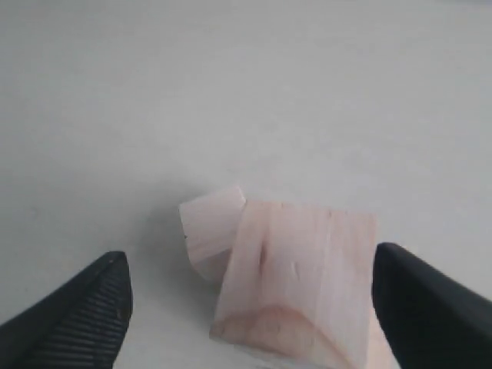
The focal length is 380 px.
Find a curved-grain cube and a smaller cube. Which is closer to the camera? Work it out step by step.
Curved-grain cube: pixel (297, 277), depth ≈ 14.9 cm
Smaller cube: pixel (209, 227), depth ≈ 26.8 cm
Compare the depths: 14.9 < 26.8
Answer: curved-grain cube
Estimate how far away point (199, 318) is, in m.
0.287
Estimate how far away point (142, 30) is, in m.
0.492
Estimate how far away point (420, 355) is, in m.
0.092
